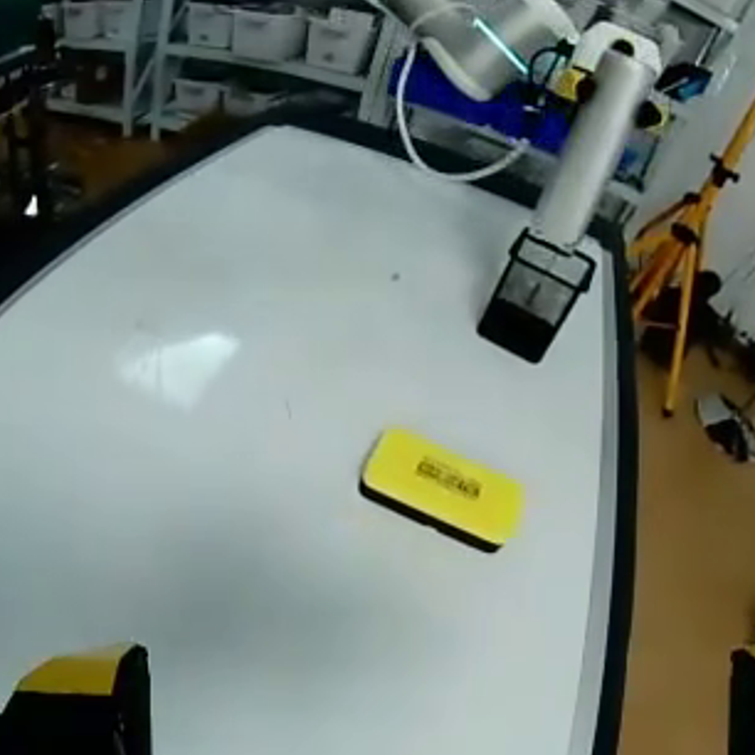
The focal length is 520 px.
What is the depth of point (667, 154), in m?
1.863
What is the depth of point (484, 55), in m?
0.478
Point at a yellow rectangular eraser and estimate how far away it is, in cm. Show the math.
Pixel: (418, 479)
Edge pixels: (372, 457), (515, 523)
Span in the image = sqrt((515 - 372)^2 + (523 - 457)^2) = 157 px
Real span ≈ 10.8 cm
Depth = focal length * real span / span in the image = 520 * 10.8 / 157 = 35.8 cm
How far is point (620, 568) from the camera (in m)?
0.383
